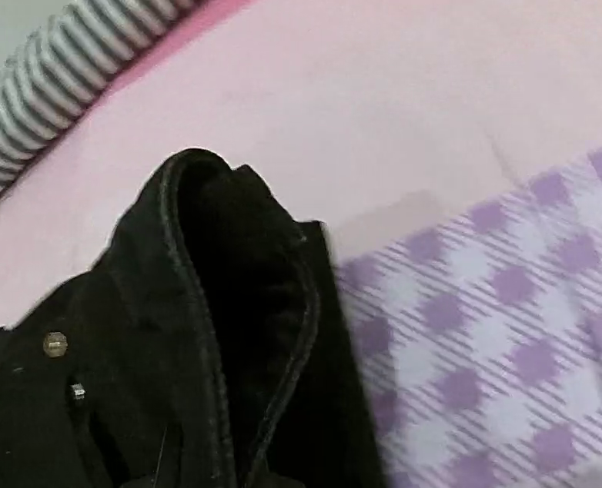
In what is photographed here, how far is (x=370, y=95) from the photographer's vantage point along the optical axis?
21.1 cm

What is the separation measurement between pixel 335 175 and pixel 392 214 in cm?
3.6

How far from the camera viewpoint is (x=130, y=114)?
13.13 inches

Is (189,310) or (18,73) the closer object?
(189,310)

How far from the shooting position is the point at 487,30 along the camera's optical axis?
0.639 feet

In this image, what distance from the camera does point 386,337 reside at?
0.153 m

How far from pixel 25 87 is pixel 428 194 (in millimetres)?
365

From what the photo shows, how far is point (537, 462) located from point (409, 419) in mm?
43

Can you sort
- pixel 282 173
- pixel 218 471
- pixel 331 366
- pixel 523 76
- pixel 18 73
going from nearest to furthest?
pixel 218 471 < pixel 331 366 < pixel 523 76 < pixel 282 173 < pixel 18 73

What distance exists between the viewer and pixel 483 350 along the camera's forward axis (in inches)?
5.30

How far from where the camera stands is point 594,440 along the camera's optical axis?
105mm

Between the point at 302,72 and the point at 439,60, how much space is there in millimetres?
78

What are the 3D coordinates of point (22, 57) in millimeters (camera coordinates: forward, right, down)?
(372, -253, -192)

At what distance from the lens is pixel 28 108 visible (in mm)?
363

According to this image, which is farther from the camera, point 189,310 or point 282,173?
point 282,173

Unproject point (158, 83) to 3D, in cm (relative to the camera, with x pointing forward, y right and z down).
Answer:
(33.3, -10.2, -12.5)

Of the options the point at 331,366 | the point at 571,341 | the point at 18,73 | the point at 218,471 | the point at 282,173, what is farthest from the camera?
the point at 18,73

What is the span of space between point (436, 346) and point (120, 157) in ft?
0.828

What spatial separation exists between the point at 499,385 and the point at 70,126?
41.0 centimetres

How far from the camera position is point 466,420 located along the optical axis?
127 millimetres

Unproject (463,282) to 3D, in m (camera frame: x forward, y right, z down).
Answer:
(0.149, 0.054, 0.011)

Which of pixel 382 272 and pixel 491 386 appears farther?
pixel 382 272

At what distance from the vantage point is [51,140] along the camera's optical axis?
0.398 metres
